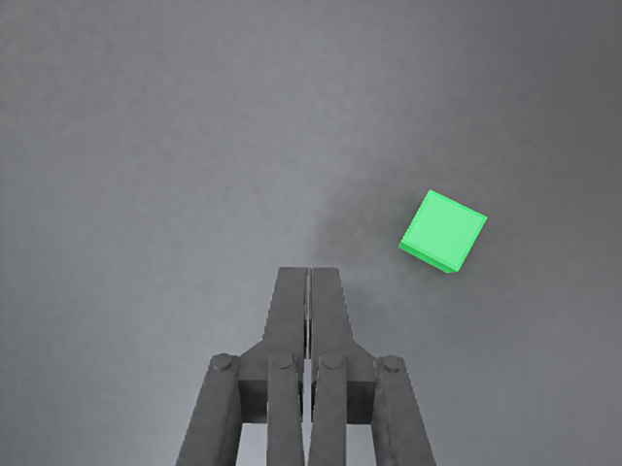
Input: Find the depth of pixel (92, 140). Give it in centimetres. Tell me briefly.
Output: In camera coordinates, pixel (92, 140) has a depth of 18.9 cm.
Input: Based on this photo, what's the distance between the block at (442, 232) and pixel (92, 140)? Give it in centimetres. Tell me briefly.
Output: The straight-line distance between the block at (442, 232) and pixel (92, 140) is 17.6 cm.
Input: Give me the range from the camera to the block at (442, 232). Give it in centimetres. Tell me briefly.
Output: Looking through the camera, the block at (442, 232) is about 13.2 cm away.
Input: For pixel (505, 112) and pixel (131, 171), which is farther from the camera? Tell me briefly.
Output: Out of pixel (505, 112) and pixel (131, 171), the one further from the camera is pixel (131, 171).
